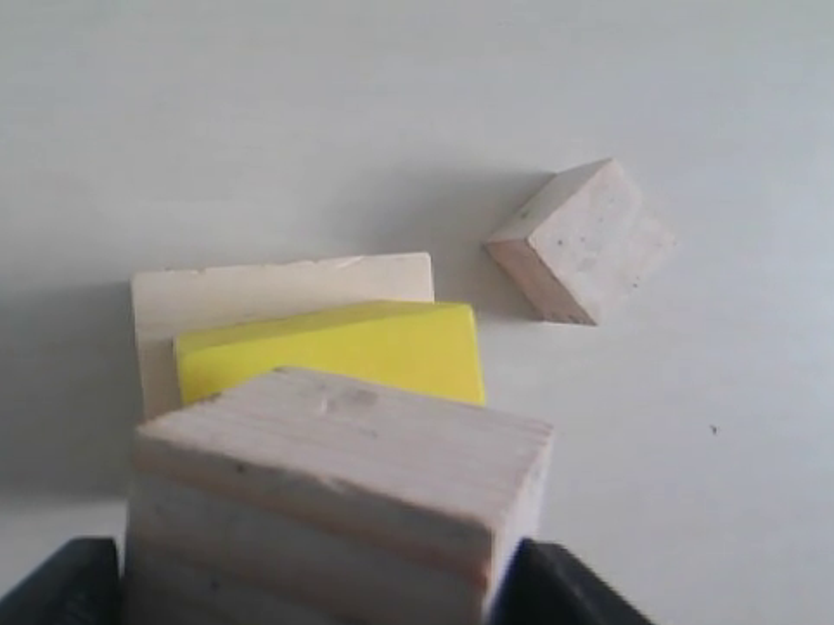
(1) Would a camera move just long enough to touch the yellow cube near (416,347) be too short to touch the small cube near (585,241)?
Solution: Yes
(2) Of two statements, 'the small cube near (585,241) is left of the centre' and 'the small cube near (585,241) is right of the centre', which is false, the first or the second?
Solution: The first
(3) In OpenGL-style texture coordinates with v = 0 at the bottom of the image, which has the greater v, the small cube near (585,241) or the large cube near (327,523)?
Solution: The small cube
(4) If a sensor reports each object's distance from the lens in meters, which reading would be lower, the yellow cube near (416,347) or the small cube near (585,241)?
Solution: The yellow cube
(5) Would sliding the yellow cube near (416,347) leftward in the image start closing the horizontal gap to the small cube near (585,241)?
Solution: No
